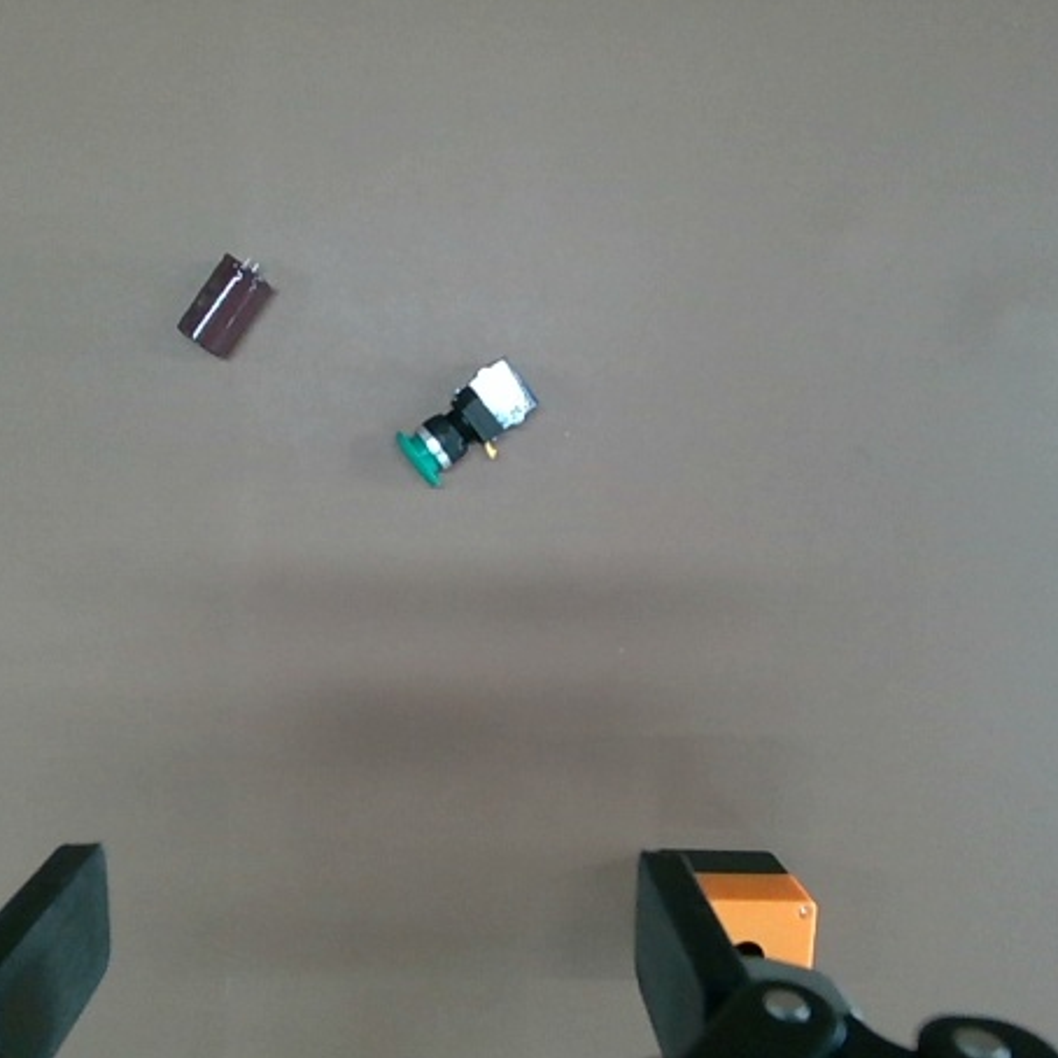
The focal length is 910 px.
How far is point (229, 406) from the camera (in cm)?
53.0
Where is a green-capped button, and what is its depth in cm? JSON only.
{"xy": [464, 425], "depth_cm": 51.0}
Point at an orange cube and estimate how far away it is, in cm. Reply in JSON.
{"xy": [756, 903], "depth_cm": 51.3}
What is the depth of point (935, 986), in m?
0.582
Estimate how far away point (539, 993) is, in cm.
58.0
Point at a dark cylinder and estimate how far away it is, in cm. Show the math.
Position in the image: (224, 306)
Edge pixels: (200, 345), (254, 266)
Span in the image = √((254 - 200)² + (345 - 266)²) = 96 px
Actual span ≈ 5.3 cm
Distance = focal length × actual span / span in the image = 910 × 5.3 / 96 = 50.2 cm
